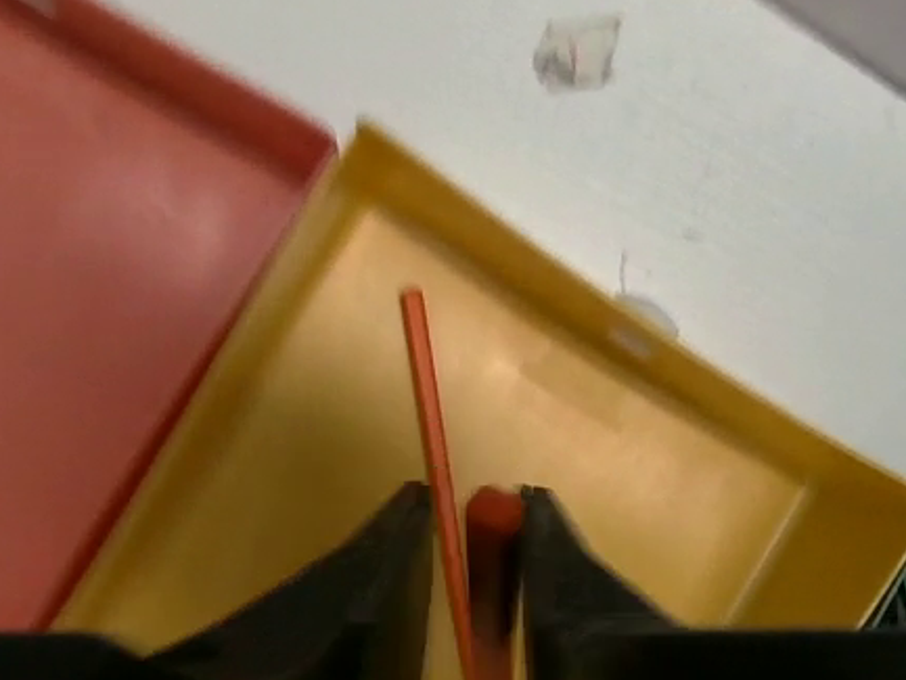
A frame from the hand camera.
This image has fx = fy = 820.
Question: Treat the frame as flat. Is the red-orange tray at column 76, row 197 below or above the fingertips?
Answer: above

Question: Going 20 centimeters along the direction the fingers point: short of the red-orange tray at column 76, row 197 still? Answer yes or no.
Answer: no

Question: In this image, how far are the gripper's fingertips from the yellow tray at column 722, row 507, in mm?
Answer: 152 millimeters

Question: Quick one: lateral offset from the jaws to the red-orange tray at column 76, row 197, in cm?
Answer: left: 13 centimeters

